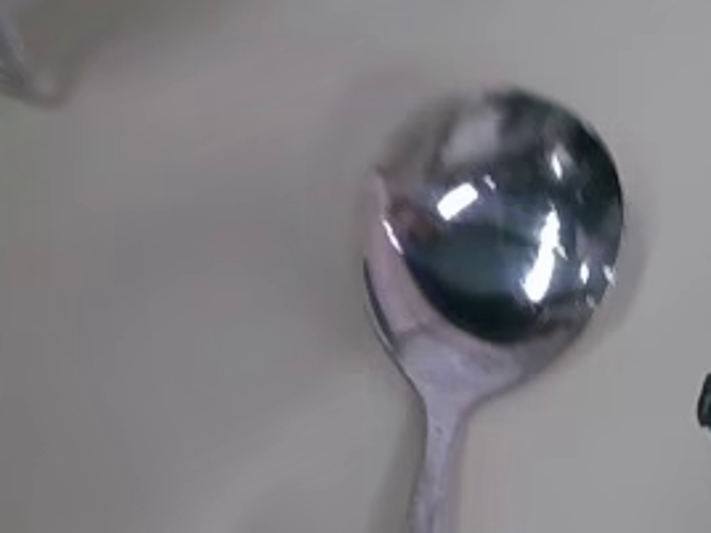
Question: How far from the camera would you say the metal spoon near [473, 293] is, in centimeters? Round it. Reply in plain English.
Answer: The depth of the metal spoon near [473, 293] is 18 cm.

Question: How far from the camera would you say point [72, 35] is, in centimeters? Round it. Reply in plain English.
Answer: The depth of point [72, 35] is 20 cm.

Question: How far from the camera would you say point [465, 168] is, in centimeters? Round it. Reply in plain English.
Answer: The depth of point [465, 168] is 19 cm.

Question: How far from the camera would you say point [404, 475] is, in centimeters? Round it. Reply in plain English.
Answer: The depth of point [404, 475] is 16 cm.

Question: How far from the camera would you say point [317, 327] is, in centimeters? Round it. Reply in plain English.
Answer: The depth of point [317, 327] is 17 cm.

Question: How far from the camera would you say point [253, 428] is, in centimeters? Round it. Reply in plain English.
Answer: The depth of point [253, 428] is 16 cm.

